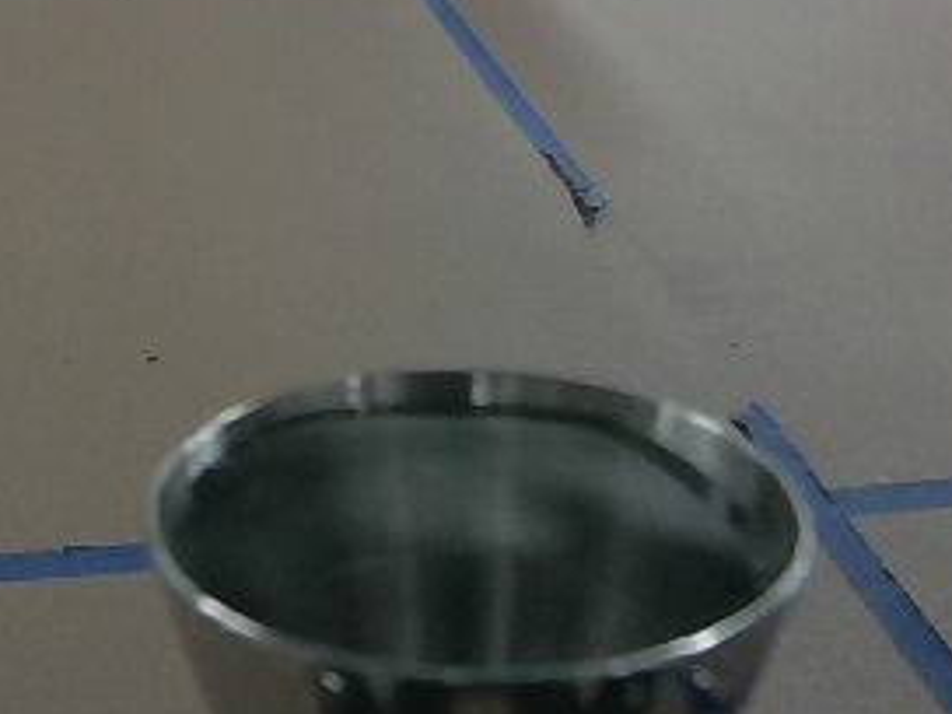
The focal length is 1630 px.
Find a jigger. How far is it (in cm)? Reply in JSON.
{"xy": [484, 600], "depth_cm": 15.2}
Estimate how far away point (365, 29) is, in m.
0.663
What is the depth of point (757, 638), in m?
0.126
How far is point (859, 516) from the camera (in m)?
0.367
